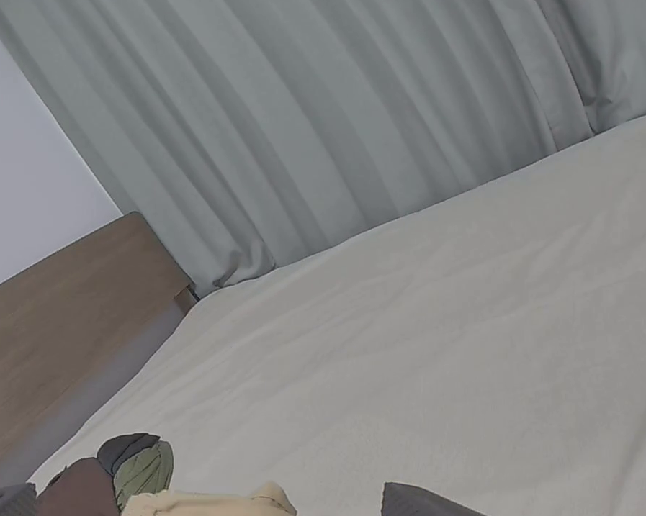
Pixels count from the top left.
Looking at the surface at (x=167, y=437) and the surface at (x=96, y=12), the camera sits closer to the surface at (x=167, y=437).
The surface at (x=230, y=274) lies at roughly 143.6 cm from the camera.
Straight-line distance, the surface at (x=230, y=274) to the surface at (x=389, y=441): 112.7 cm.
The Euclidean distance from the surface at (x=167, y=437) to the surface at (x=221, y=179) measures 95.5 cm.
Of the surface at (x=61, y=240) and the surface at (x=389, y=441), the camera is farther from the surface at (x=61, y=240).
